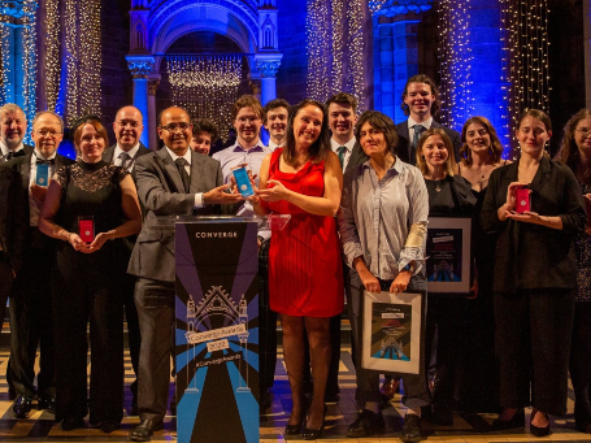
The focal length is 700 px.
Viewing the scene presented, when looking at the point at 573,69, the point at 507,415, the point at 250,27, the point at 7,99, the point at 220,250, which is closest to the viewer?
the point at 220,250

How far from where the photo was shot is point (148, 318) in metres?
3.91

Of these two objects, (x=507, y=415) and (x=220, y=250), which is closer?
(x=220, y=250)

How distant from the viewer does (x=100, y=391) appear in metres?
4.06

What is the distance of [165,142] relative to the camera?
400cm

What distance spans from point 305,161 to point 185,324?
3.65 feet

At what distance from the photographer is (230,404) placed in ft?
11.8

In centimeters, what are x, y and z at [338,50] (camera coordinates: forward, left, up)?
(1427, -86, 346)

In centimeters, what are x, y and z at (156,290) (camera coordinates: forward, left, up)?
(390, 78, -39)

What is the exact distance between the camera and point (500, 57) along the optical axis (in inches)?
366

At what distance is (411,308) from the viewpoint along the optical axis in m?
3.89

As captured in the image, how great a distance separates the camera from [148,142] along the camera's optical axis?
18136 millimetres

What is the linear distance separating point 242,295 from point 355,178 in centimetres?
97

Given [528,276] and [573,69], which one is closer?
[528,276]

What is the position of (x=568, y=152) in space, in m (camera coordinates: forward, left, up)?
(4.43, -1.66, 0.42)

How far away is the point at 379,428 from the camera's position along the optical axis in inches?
163

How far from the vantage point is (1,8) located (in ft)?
33.9

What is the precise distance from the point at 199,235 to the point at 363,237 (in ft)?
3.18

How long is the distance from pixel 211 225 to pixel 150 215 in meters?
0.54

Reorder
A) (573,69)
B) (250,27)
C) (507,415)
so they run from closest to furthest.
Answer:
1. (507,415)
2. (573,69)
3. (250,27)

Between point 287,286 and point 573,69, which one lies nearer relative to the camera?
point 287,286

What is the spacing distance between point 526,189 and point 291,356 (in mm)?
1577

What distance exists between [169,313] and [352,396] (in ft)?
5.27
